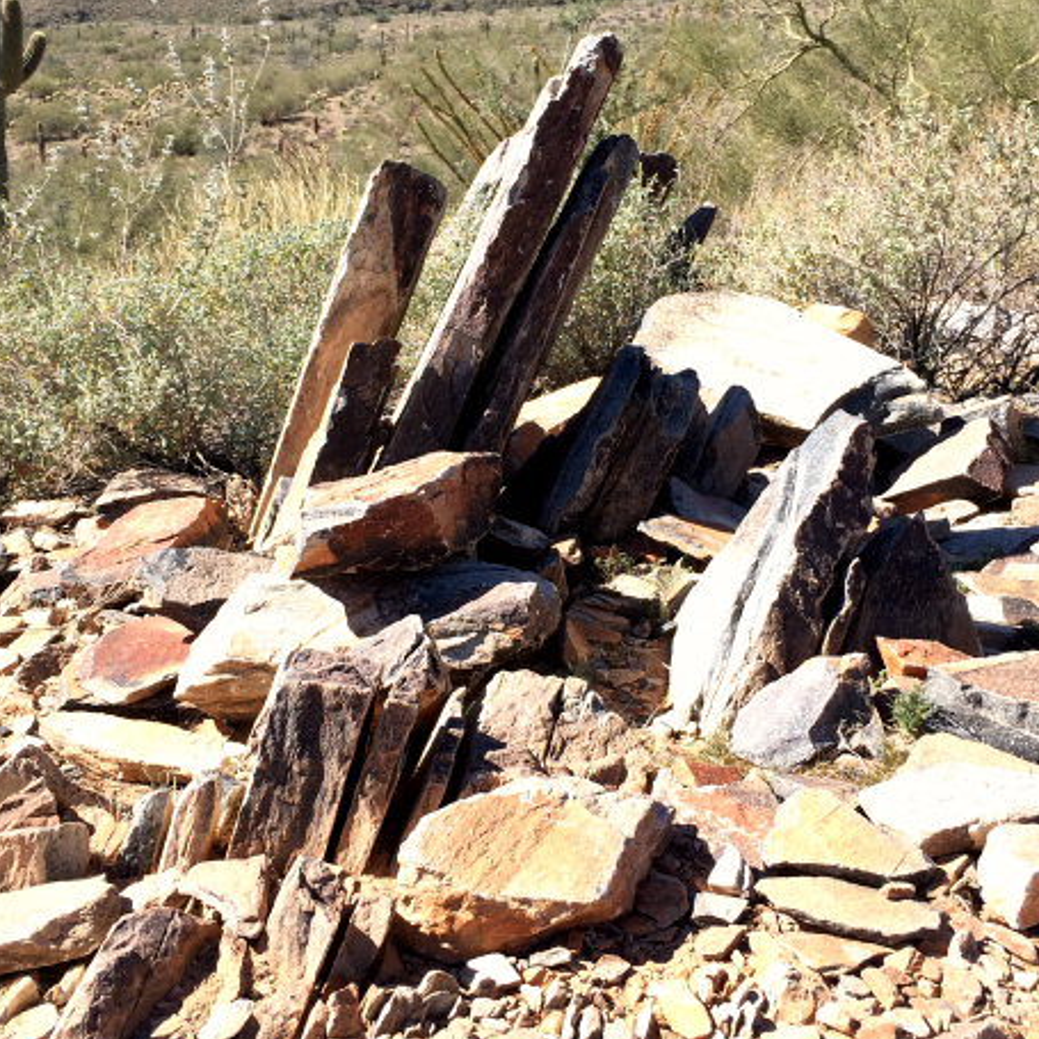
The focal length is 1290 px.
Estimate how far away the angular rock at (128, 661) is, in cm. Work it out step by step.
Edge pixels: (63, 696), (191, 633)
Real size ≈ 44.5 cm
Apparent size = √((191 - 63)² + (696 - 633)²) = 143 px
Depth = focal length × real size / apparent size = 1290 × 44.5 / 143 = 401.4 cm
